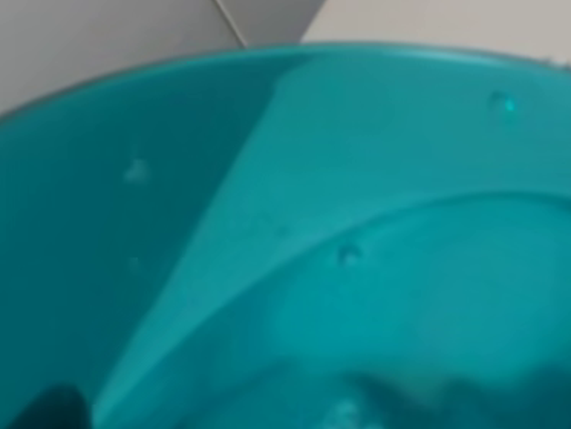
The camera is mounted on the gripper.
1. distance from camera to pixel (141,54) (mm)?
586 mm.
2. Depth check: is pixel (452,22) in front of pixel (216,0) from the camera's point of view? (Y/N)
Y.
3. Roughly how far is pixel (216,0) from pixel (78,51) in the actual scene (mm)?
108 mm.
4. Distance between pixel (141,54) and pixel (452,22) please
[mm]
209 mm.
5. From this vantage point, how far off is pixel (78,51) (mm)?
554 mm.
